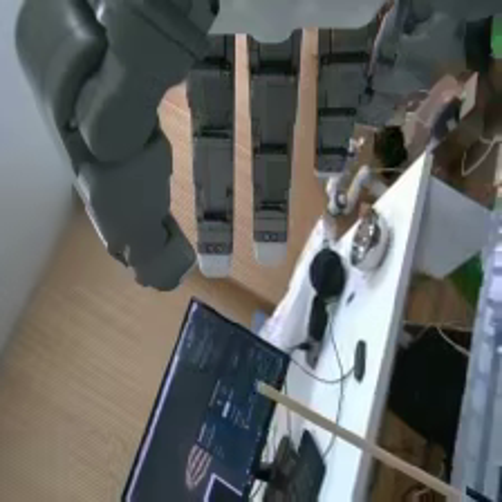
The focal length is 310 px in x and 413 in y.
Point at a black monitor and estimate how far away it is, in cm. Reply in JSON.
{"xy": [207, 433], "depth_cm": 85.7}
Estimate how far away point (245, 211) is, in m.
2.667
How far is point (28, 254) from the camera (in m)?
2.294
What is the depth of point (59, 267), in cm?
253.1
